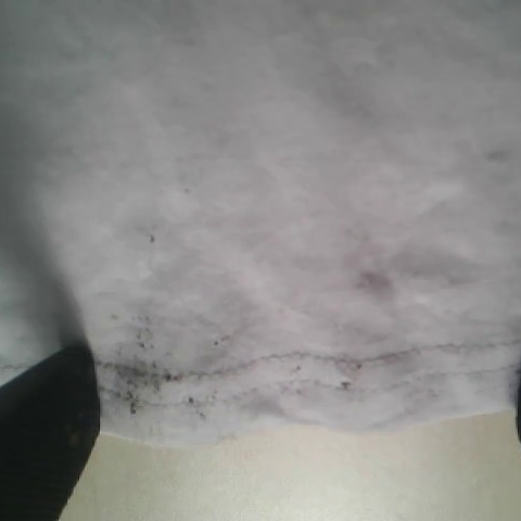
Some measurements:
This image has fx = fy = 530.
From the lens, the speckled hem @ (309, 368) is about 12 centimeters away.
